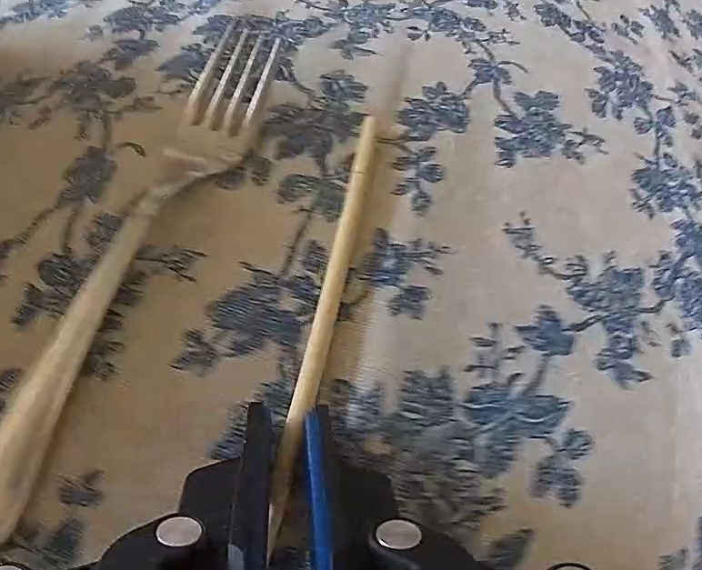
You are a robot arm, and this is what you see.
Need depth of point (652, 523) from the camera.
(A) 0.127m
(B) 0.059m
A
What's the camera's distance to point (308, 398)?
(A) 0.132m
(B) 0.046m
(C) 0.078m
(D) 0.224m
A
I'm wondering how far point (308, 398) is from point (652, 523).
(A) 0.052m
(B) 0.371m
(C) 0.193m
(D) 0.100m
D
